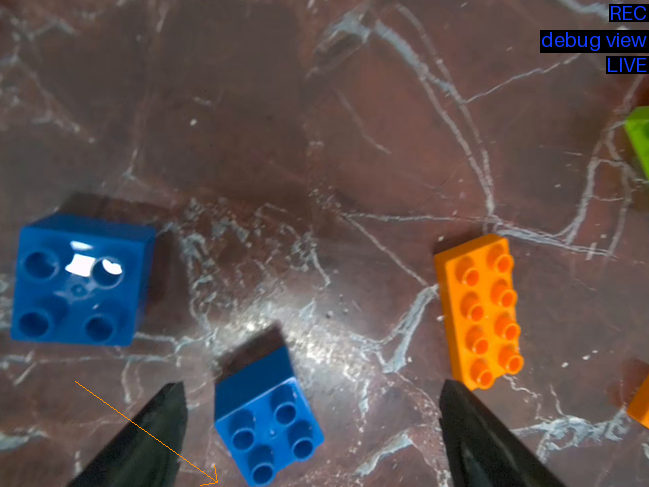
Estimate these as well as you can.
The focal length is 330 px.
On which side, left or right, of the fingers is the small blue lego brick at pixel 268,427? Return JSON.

{"value": "left"}

